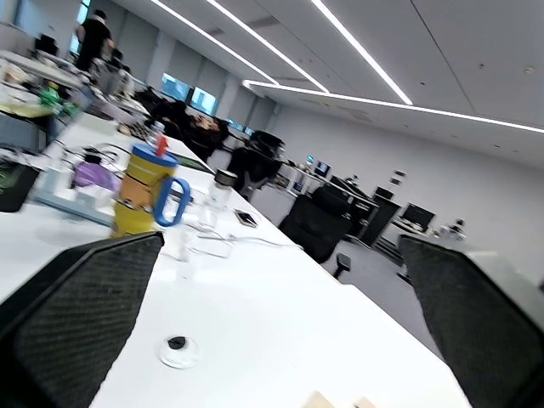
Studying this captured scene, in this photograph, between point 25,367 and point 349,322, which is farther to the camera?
point 349,322

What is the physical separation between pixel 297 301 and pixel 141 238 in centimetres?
58.4

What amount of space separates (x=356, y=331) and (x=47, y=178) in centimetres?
75.6

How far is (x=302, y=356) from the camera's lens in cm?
45.8

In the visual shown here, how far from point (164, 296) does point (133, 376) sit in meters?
0.156

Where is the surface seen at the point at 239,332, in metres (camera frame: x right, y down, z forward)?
(-0.066, 0.191, 0.445)

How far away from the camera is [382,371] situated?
522 millimetres

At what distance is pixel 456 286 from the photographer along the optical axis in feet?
0.207

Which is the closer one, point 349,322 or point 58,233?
point 58,233

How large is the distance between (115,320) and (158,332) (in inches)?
14.29

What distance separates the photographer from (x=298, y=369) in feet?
1.407

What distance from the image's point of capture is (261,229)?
99.6 centimetres

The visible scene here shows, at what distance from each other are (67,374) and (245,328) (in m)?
0.438

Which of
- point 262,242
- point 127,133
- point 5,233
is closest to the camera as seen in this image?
point 5,233

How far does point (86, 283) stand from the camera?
0.057 metres

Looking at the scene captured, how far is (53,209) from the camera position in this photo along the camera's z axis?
537 millimetres

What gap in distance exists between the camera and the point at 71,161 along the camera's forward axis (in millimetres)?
798

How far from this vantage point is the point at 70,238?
480mm

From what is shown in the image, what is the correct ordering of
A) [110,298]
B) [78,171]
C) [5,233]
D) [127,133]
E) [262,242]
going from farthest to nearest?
[127,133], [262,242], [78,171], [5,233], [110,298]

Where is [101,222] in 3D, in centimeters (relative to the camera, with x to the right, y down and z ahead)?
(-38.4, 0.0, 56.3)

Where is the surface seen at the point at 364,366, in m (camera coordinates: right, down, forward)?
(0.170, 0.284, 0.507)

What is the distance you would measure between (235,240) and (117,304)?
72.9 cm

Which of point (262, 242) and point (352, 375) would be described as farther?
point (262, 242)
